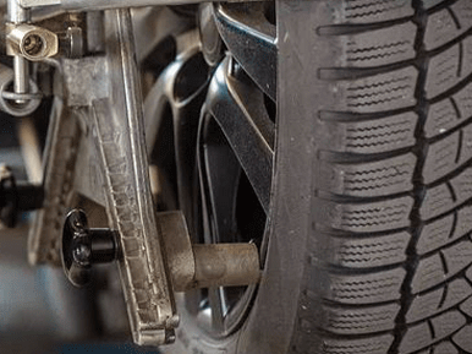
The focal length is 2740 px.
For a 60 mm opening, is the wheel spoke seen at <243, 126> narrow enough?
Yes

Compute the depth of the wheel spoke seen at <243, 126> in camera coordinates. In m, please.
Roughly 2.177 m

